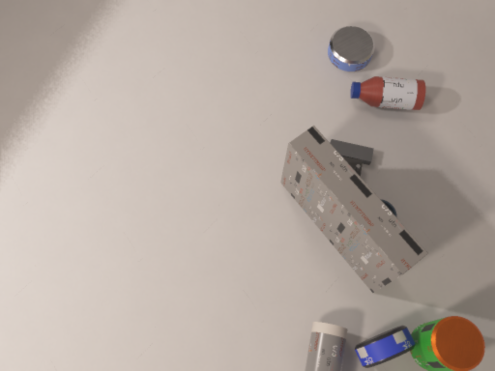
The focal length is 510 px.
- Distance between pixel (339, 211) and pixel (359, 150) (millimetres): 208
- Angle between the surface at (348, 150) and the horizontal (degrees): 0
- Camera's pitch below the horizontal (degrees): 70
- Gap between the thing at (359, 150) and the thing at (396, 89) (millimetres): 80
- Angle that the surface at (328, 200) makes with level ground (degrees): 90
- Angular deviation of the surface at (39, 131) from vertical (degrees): 90
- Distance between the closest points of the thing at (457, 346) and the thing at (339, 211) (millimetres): 82
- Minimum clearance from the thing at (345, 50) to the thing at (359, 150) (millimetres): 152
